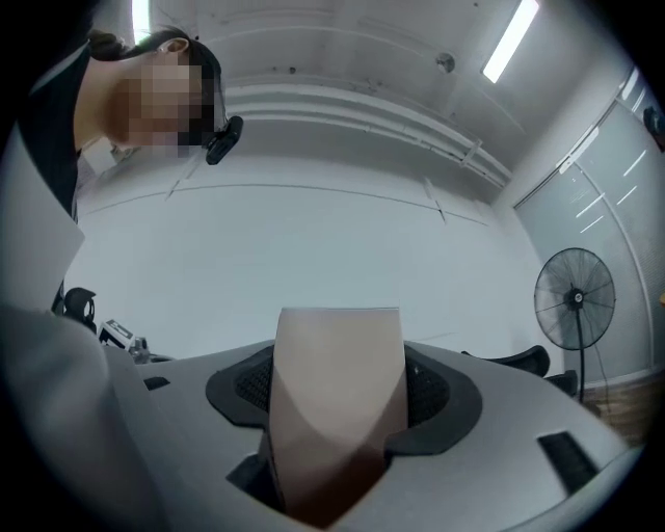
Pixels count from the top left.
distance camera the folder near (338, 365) 80mm.
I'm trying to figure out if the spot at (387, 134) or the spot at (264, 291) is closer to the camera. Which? The spot at (264, 291).
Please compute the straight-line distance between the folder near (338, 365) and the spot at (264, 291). 804mm.
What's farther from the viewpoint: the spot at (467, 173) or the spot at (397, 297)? The spot at (467, 173).
